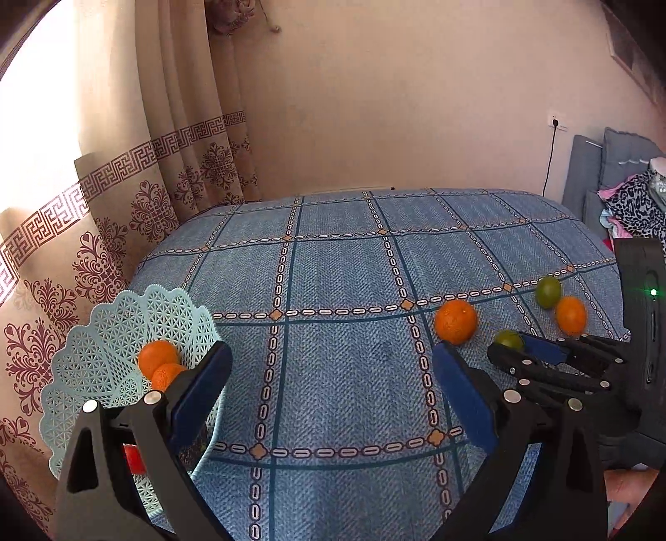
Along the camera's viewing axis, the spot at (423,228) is 35 centimeters out.
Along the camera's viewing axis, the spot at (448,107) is 82 centimeters out.
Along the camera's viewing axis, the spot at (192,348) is 20 centimeters out.
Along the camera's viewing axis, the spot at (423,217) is 37 centimeters out.
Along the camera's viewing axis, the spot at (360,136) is 92 centimeters out.
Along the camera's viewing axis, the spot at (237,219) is 42 centimeters out.
